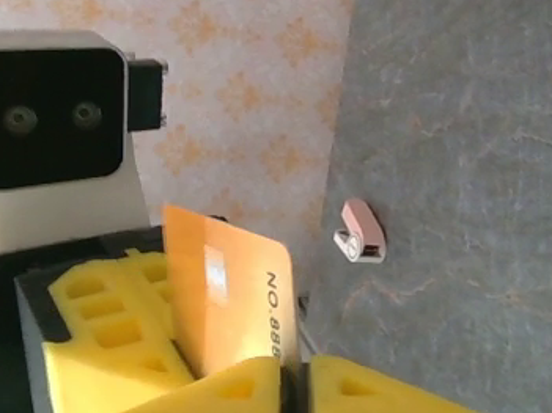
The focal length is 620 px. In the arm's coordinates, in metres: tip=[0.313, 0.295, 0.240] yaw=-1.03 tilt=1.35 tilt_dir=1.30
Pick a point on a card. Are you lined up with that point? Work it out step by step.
Card: pixel (230, 292)
Spot straight below the gripper: right of the picture
Offset right in the picture ≈ -0.013 m
Offset up in the picture ≈ 0.016 m
Picture right, in the arm's axes = (cos(yaw), sin(yaw)) = (cos(-1.03), sin(-1.03)) = (0.515, -0.857)
Picture up, in the arm's axes = (-sin(yaw), cos(yaw)) = (0.857, 0.515)
Move = offset right * picture right + offset up * picture up = -0.013 * (0.515, -0.857) + 0.016 * (0.857, 0.515) = (0.007, 0.019) m
New position = tip + move = (0.313, 0.295) + (0.007, 0.019) = (0.320, 0.314) m
Distance to move = sqrt(0.007^2 + 0.019^2) = 0.02025 m
Lined up (within 0.02 m)? 0.02025 >= 0.02, so no
